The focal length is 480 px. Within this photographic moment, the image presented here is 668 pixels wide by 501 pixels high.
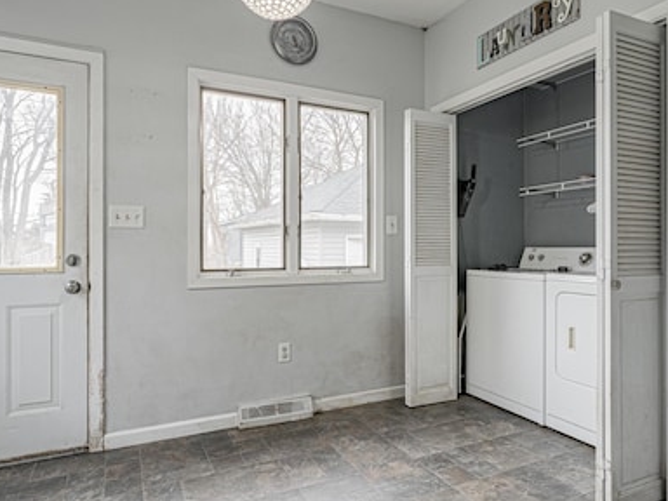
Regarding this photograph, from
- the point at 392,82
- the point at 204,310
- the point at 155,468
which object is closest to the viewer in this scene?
the point at 155,468

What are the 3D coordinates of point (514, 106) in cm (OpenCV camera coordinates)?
(155, -123, 403)

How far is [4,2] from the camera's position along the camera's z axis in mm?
2557

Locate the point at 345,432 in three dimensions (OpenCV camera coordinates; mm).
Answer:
(75, 1118, 2935)

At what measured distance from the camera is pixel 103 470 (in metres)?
2.50

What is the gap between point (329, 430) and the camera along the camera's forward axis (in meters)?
2.97

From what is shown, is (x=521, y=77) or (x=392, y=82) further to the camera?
(x=392, y=82)

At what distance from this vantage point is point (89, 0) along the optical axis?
2.74m

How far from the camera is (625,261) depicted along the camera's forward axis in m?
1.96

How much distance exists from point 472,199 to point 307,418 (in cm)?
213

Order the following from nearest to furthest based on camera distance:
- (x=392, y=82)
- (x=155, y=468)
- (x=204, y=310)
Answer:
(x=155, y=468), (x=204, y=310), (x=392, y=82)

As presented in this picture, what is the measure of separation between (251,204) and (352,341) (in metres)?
1.21

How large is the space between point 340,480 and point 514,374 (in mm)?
1494

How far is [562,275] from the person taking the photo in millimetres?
2814

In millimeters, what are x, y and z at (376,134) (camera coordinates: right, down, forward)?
(324, -859, 3537)

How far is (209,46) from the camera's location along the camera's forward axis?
9.90ft

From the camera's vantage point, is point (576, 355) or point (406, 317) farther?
point (406, 317)

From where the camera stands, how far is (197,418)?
298 centimetres

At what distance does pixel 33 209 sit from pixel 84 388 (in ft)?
3.34

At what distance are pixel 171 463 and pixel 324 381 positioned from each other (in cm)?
113

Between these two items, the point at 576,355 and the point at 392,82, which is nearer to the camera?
the point at 576,355

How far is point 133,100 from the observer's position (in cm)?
283

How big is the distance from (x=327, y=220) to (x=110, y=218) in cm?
140
